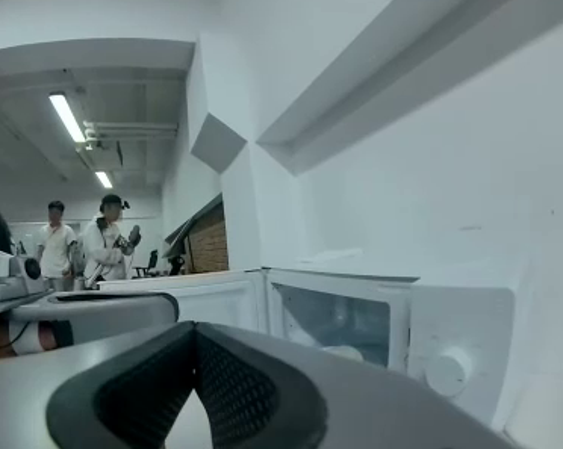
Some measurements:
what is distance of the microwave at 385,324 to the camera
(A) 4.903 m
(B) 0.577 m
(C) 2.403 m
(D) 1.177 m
(B) 0.577 m
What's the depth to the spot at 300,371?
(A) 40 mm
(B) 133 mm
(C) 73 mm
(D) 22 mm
(C) 73 mm
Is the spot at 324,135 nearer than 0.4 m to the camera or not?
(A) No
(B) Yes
(A) No
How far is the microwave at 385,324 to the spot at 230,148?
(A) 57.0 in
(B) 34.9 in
(B) 34.9 in
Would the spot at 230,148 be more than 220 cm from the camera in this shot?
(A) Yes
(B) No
(B) No
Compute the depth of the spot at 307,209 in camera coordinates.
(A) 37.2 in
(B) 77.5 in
(A) 37.2 in
